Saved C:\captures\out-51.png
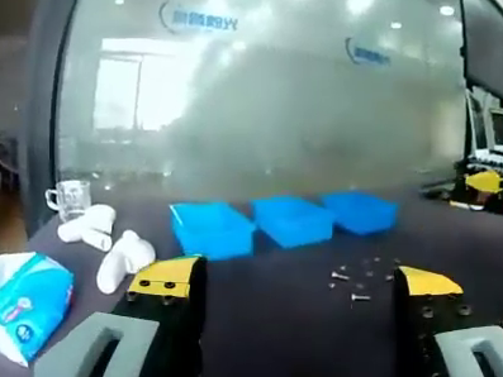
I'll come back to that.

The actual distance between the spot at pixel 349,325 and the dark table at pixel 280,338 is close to 3.1 in.
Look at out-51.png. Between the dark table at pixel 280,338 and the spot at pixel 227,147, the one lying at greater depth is the spot at pixel 227,147.
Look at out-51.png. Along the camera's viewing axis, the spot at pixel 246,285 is 14.0 in out.
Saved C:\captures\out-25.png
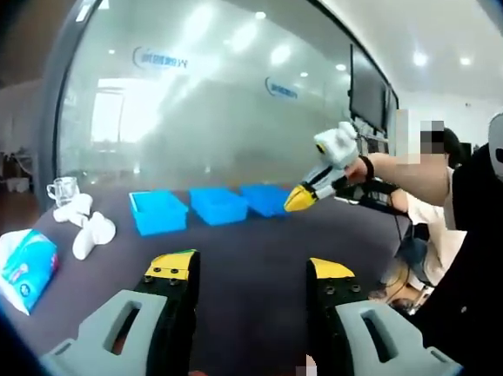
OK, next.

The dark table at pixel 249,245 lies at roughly 14.3 in from the camera.
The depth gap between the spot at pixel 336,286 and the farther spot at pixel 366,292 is 5.6 in.
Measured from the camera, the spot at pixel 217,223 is 17.3 in away.
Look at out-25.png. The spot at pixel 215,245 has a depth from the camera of 13.6 in.
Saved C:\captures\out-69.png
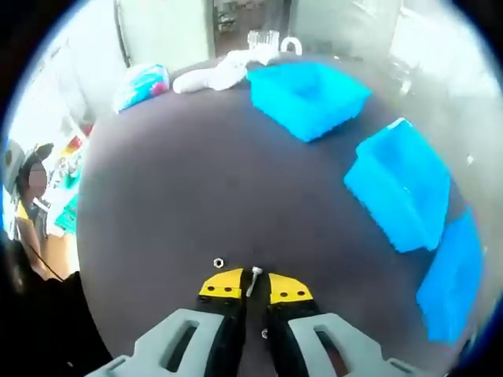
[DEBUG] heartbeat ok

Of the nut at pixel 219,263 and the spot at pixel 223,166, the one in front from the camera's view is the nut at pixel 219,263.
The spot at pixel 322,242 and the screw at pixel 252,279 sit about 2.6 in from each other.
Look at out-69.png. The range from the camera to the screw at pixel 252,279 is 4.6 in.
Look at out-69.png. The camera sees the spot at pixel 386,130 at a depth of 5.4 in.
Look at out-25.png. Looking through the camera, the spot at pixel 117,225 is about 13.5 in away.
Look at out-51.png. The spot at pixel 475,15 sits 21.0 in from the camera.
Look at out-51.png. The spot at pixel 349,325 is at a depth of 10.2 in.
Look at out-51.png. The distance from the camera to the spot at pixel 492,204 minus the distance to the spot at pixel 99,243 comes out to 6.8 in.
